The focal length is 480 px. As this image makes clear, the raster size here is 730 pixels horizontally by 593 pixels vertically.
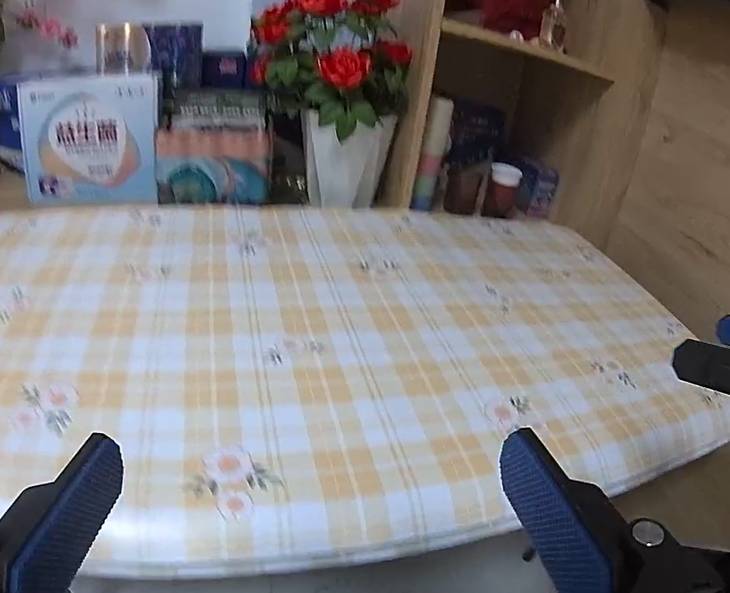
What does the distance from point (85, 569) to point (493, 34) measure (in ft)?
2.965

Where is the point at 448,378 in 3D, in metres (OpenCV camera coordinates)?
(0.088, 0.085, 0.492)

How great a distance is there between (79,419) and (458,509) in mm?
332

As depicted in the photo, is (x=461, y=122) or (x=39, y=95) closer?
(x=39, y=95)

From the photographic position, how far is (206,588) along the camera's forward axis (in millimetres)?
670

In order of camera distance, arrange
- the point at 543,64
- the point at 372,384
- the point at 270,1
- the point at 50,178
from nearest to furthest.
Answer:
the point at 372,384 → the point at 50,178 → the point at 270,1 → the point at 543,64

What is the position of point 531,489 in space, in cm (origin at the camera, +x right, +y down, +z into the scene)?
(4.0, 4.4, 10.1)

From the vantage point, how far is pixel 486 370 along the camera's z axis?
515 mm

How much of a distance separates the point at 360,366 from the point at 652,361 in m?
0.432

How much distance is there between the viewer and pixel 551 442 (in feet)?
1.426

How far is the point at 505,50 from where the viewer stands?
1069 mm

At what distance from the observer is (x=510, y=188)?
0.944 metres

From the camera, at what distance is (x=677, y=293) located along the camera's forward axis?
2.738 ft

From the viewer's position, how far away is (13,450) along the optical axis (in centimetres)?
30.2

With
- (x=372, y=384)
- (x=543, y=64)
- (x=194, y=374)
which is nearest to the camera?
(x=194, y=374)

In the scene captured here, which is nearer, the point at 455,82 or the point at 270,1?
the point at 270,1

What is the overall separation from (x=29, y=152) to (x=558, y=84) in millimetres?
1144

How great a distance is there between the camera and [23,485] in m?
0.278

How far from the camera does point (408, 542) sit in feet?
1.123

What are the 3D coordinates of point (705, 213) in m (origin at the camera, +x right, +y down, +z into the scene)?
(0.680, -0.160, 0.759)

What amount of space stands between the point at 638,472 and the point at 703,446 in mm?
160

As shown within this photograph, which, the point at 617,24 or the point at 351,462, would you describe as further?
the point at 617,24

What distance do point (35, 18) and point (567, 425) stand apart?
118.0 centimetres
